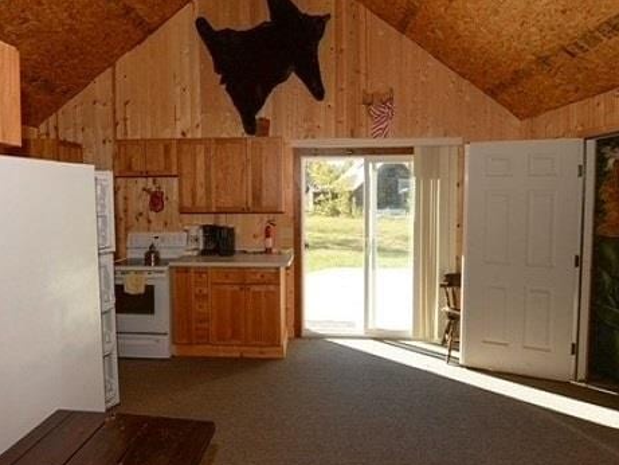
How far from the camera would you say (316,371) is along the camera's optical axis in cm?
434

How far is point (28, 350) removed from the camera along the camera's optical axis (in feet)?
6.77

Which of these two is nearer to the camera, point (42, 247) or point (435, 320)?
point (42, 247)

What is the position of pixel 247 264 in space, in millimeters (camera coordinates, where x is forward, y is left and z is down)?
(4512, 597, 299)

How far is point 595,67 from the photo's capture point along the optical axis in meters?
3.49

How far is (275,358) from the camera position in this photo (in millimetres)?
4653

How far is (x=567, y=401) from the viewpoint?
3.75m

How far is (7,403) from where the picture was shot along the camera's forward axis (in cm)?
193

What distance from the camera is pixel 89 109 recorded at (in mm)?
5127

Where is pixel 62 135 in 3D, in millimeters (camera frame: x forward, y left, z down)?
(5170, 2787, -1100)

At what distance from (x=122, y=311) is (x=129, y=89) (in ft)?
7.93

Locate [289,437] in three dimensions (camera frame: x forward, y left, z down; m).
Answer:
(3.17, 0.14, 1.35)

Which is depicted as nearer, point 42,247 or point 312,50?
point 42,247

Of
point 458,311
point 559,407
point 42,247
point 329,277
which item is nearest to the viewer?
point 42,247

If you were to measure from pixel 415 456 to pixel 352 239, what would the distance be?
9.24 ft

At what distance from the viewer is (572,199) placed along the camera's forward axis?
4.06m

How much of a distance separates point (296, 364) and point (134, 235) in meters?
2.31

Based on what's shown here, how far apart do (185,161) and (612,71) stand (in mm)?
3865

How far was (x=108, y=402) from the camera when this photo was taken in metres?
3.52

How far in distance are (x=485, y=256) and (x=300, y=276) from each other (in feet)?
6.61

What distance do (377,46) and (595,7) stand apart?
236cm

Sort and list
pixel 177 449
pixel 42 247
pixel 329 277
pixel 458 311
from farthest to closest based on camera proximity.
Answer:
pixel 329 277, pixel 458 311, pixel 42 247, pixel 177 449
